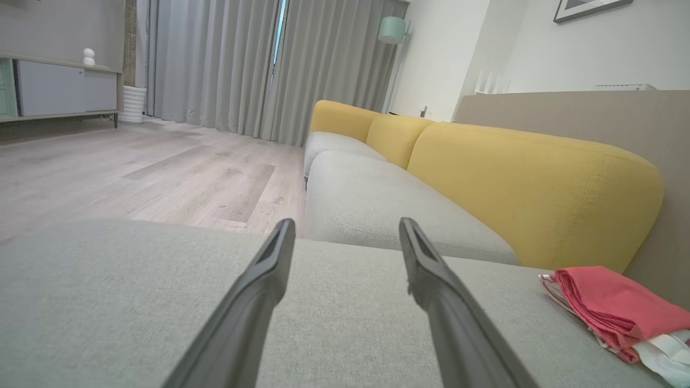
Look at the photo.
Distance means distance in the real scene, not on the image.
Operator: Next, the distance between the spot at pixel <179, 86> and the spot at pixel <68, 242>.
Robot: 368 cm
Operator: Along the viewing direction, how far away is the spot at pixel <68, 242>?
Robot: 30 cm
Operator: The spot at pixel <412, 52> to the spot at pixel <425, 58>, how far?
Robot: 43 cm
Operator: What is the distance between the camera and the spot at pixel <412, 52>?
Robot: 284 cm
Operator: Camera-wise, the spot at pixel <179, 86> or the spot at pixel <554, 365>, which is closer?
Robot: the spot at pixel <554, 365>
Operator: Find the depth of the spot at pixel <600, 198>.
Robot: 63 cm
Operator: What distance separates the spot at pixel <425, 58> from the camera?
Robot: 249 cm
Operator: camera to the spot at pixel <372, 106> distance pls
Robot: 362 cm
